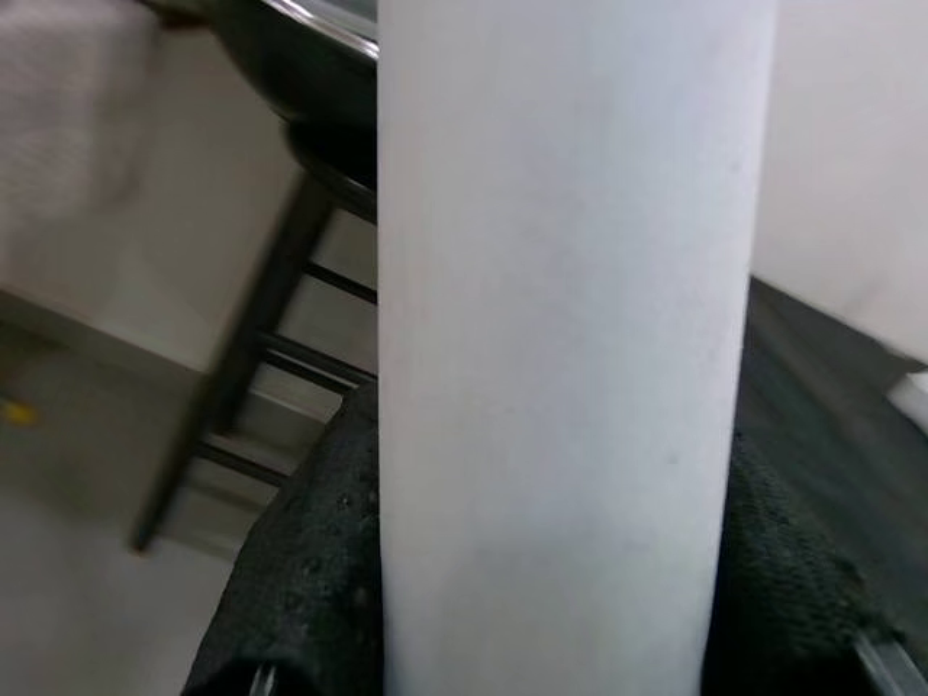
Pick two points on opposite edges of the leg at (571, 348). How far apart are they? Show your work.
Real size ≈ 3.7 cm
Edges: (379, 348), (741, 348)
Size in the image = 741 - 379 = 362 px
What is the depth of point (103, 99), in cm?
53.2
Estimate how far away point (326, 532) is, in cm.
6.0
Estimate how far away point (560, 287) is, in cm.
5.2
